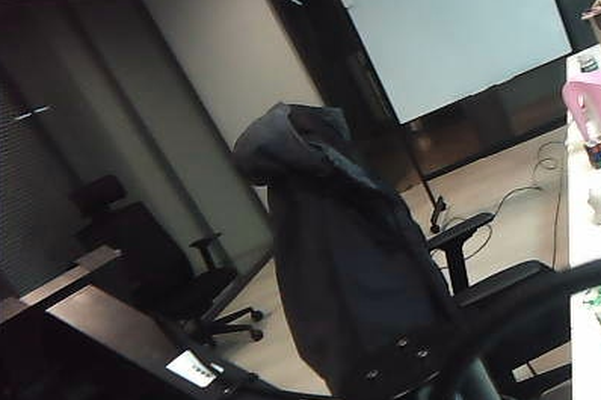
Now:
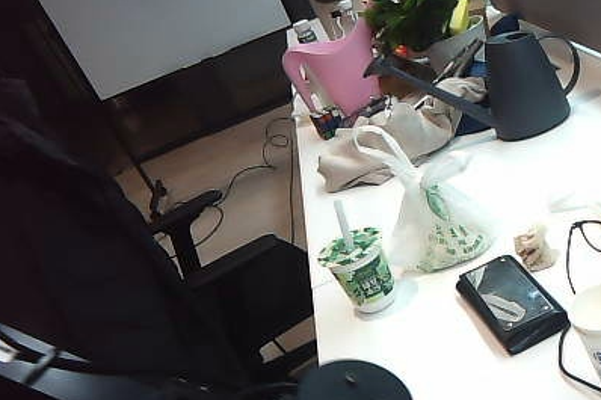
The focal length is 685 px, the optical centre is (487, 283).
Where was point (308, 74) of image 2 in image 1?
[586, 103]
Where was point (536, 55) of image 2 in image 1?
out of view
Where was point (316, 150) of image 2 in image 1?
[588, 181]
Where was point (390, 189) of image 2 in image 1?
out of view
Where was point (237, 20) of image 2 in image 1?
[523, 49]
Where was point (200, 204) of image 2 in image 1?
[473, 225]
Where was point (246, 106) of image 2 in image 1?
[522, 130]
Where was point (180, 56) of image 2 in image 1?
[469, 84]
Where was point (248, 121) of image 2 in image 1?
[522, 144]
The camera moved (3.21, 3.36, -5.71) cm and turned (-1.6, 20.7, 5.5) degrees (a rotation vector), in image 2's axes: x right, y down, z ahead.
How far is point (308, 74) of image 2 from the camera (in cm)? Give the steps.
Match in image 1: (586, 103)
Lens distortion: small
Corrected for the turn = (586, 103) rotated by (1.6, -20.7, -5.5) degrees = (316, 82)
Shift in x = 316 - 308 = 8 px, too small to triangulate
Depth by eye ≈ 169.9 cm
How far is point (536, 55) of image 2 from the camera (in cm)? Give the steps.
Match in image 1: out of view, so can't triangulate
Depth by eye ≈ 123.4 cm
